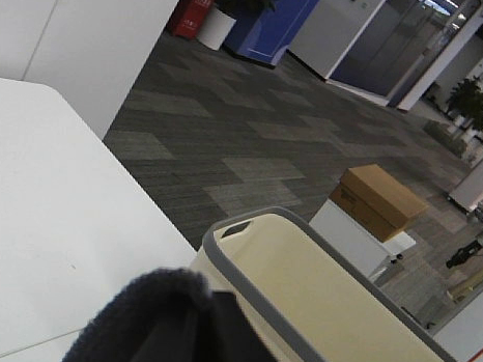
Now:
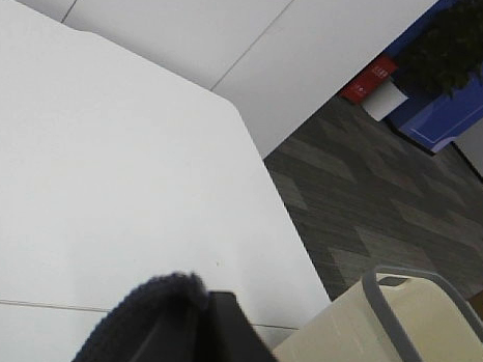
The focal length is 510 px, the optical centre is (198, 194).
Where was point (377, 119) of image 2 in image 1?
[215, 48]
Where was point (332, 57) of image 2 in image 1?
[136, 12]
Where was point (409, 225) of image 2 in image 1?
[270, 140]
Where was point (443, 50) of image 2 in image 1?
out of view
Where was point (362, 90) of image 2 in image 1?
[192, 24]
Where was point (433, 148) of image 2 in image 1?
[272, 61]
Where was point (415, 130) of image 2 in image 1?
[251, 49]
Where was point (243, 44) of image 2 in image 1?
[37, 22]
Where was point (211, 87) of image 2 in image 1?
[22, 76]
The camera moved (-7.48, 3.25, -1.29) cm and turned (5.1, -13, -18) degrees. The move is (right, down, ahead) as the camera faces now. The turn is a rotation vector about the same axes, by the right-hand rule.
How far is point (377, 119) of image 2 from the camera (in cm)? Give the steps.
Same point in image 1: (215, 48)
Lens distortion: small
Without the rotation = (215, 48) rotated by (-5.1, 13, 18) degrees = (369, 121)
Parallax in x = 369 − 377 = -8 px, too small to triangulate
Estimated depth ≈ 557.8 cm
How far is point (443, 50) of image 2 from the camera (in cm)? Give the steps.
Same point in image 1: out of view, so can't triangulate
Estimated depth ≈ 519.3 cm
